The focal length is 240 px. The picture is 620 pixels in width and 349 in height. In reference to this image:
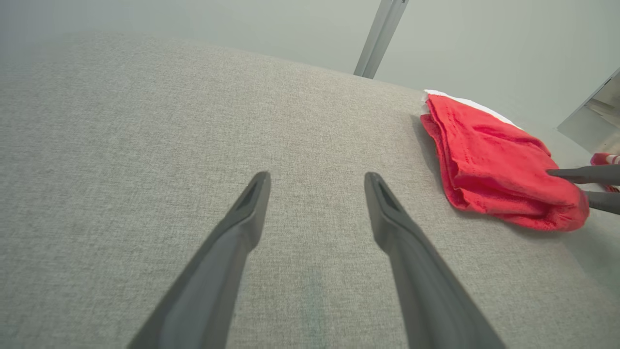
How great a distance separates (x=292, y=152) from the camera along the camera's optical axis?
8.32 inches

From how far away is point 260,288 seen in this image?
13.4 cm

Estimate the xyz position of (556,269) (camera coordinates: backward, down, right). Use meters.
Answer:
(-0.200, 0.095, 0.221)

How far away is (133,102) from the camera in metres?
0.21

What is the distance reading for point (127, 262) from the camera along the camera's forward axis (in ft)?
0.41

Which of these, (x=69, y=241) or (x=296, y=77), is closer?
(x=69, y=241)

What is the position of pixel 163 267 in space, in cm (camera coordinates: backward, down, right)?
(-12.8, 5.7, -8.2)

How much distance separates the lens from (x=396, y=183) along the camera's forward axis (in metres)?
0.22

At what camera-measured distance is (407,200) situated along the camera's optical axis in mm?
207

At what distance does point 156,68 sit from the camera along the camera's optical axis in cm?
25.9

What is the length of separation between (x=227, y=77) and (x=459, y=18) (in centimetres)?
70.4

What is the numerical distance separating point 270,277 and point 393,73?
758 millimetres

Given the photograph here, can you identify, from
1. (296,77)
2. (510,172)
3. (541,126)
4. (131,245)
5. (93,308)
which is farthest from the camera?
(541,126)

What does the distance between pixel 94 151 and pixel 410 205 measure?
0.823ft

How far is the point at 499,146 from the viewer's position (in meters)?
0.24

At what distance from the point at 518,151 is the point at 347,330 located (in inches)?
9.44

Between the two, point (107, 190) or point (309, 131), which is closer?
point (107, 190)

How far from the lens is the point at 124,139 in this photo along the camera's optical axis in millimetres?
178

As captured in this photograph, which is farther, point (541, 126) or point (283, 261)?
point (541, 126)

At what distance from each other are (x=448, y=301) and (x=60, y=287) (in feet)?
0.56

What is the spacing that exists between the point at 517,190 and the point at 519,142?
3.11 inches

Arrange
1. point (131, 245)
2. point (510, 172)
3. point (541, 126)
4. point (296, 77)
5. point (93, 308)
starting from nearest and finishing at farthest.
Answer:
point (93, 308), point (131, 245), point (510, 172), point (296, 77), point (541, 126)

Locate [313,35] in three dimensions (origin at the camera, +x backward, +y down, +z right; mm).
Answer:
(-631, -349, 5)
